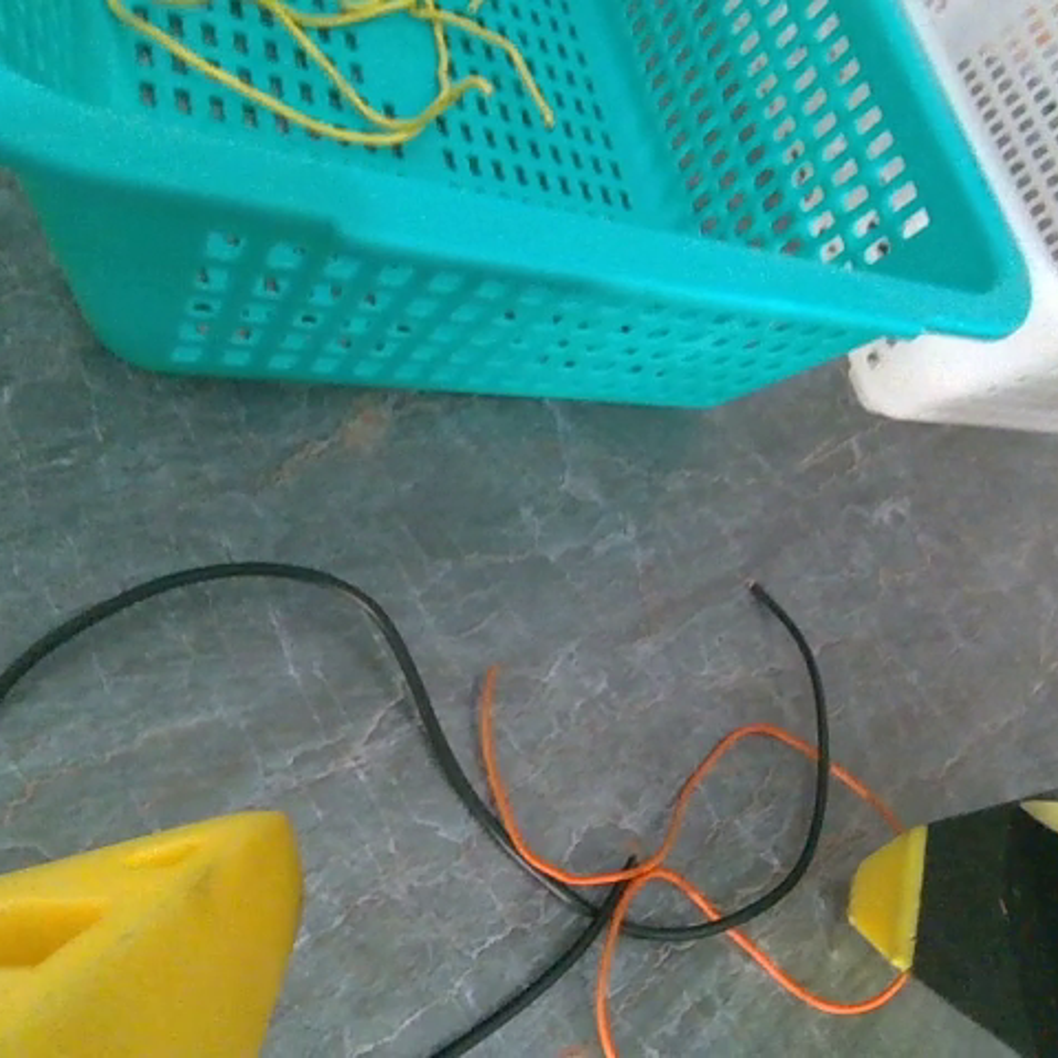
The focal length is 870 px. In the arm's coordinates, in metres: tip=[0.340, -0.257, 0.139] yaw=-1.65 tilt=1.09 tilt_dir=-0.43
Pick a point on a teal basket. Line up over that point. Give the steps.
Teal basket: at (750, 199)
Going straight down, the gripper lands at: (337, 942)
Error right in the image ~ 0.092 m
Error up in the image ~ 0.243 m
Image right, in the arm's axes = (cos(yaw), sin(yaw)) = (cos(-1.65), sin(-1.65)) = (-0.079, -0.997)
Image up, in the arm's axes = (-sin(yaw), cos(yaw)) = (0.997, -0.079)
Move = error right * image right + error up * image up = 0.092 * (-0.079, -0.997) + 0.243 * (0.997, -0.079) = (0.235, -0.111) m
Goal = tip + move = (0.340, -0.257) + (0.235, -0.111) = (0.575, -0.368) m
Distance to move = sqrt(0.235**2 + (-0.111)**2) = 0.260 m
Lined up to begin with (within 0.02 m)? 0.260 >= 0.02, so no
